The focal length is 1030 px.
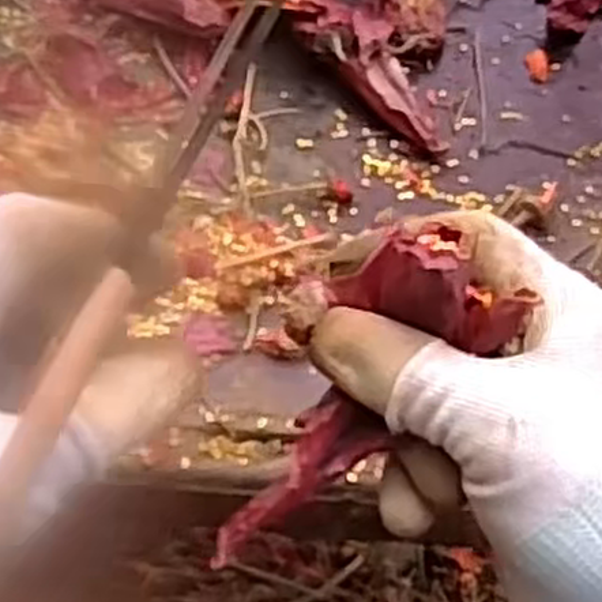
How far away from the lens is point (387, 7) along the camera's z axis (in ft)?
1.67

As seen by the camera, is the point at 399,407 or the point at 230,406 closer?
the point at 399,407

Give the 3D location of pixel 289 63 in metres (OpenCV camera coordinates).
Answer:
(-0.006, -0.120, 0.514)

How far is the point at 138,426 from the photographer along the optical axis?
0.890 feet

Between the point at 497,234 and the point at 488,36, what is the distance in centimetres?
25.8

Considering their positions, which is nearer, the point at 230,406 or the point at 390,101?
the point at 230,406

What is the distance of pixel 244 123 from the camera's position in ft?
1.59

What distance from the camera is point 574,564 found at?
0.831 ft

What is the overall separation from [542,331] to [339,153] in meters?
0.22

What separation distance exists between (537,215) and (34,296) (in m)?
0.25

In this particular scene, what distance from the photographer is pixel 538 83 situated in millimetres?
505

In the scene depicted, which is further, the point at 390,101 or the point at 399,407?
the point at 390,101

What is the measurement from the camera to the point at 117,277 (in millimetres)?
257

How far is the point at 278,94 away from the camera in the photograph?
0.50 meters

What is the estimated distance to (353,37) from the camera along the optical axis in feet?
1.59

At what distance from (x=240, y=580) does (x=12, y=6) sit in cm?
42.2

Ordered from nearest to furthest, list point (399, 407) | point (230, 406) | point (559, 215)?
point (399, 407), point (230, 406), point (559, 215)

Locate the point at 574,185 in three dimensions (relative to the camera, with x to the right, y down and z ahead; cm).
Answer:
(12.8, -5.4, 47.2)

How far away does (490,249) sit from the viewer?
0.29 metres

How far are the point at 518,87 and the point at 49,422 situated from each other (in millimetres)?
335

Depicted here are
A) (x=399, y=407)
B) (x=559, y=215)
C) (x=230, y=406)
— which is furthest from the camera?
(x=559, y=215)

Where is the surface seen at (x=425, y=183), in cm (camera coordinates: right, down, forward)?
(5.8, -5.5, 47.3)

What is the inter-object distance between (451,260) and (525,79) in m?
0.27
